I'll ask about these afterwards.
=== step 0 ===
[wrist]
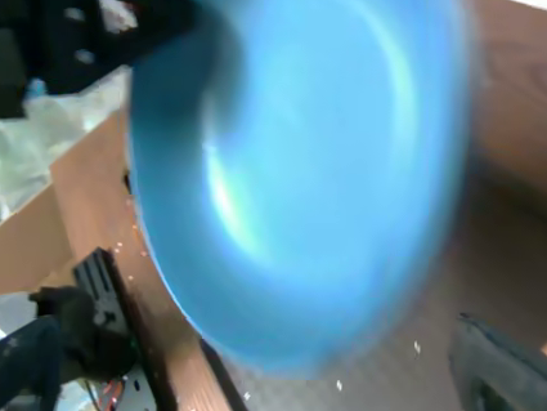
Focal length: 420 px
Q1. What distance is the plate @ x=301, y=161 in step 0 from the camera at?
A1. 19.7 centimetres from the camera.

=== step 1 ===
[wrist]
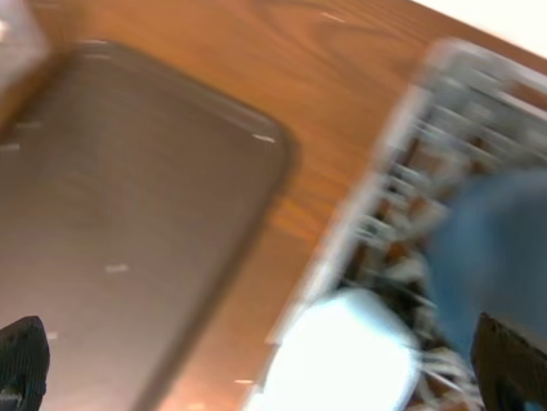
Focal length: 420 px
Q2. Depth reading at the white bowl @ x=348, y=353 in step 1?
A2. Roughly 27.0 centimetres.

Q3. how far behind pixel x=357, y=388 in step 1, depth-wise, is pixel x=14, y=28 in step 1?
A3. Pixel x=14, y=28 in step 1 is farther by 15.9 centimetres.

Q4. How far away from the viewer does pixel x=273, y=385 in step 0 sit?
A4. The depth is 46.3 centimetres.

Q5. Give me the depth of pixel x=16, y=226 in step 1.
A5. It's roughly 41.2 centimetres from the lens.

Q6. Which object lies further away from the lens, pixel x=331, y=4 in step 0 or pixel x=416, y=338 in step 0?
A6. Farther: pixel x=416, y=338 in step 0

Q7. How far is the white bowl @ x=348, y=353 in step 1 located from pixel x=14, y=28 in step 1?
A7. 45.7 centimetres

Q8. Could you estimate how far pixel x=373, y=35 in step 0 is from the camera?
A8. Roughly 15.1 centimetres from the viewpoint.

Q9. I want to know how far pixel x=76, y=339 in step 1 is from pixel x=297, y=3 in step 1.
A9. About 45.6 centimetres, straight-line.

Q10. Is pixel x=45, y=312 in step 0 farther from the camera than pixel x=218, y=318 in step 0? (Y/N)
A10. Y

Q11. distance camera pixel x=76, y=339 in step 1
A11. It's 38.0 centimetres away.

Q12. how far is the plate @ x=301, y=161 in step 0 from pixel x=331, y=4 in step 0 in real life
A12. 6.8 centimetres

